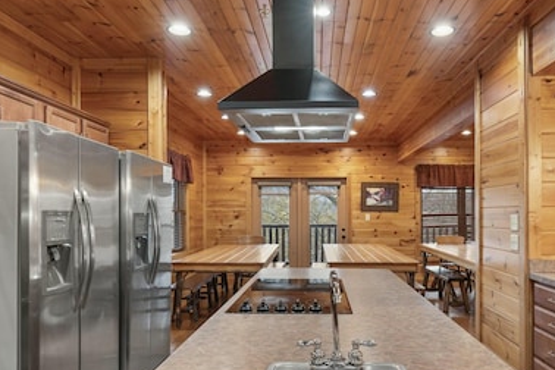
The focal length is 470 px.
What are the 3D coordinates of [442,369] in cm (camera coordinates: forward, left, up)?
(125, -47, -52)

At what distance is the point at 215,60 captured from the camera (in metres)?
4.30

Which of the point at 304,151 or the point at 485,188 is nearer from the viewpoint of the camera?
the point at 485,188

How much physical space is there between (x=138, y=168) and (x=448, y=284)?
401cm

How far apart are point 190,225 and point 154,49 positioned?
405 centimetres

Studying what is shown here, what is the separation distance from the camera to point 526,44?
3095 mm

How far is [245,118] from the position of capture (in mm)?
2454

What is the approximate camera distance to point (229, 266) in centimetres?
467

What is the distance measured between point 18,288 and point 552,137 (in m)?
3.19

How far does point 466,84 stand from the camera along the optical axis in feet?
15.2

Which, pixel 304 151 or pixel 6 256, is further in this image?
pixel 304 151

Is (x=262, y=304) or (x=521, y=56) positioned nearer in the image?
(x=262, y=304)

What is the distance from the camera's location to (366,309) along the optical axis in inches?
82.9

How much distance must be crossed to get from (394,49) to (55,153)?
2.68 metres

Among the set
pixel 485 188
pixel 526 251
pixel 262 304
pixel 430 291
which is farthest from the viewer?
pixel 430 291

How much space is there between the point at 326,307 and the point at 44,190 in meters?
1.52

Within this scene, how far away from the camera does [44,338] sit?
2355 millimetres

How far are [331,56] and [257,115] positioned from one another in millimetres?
1930

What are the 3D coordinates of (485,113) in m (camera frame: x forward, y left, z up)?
(3.85, -1.74, 0.59)

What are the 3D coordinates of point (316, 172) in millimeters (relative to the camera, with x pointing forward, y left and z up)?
(8458, -718, 205)

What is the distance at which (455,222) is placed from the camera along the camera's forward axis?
829cm

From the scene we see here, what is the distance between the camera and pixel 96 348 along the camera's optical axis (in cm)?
285

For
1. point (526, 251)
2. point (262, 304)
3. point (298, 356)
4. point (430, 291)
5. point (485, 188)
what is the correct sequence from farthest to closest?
point (430, 291) → point (485, 188) → point (526, 251) → point (262, 304) → point (298, 356)
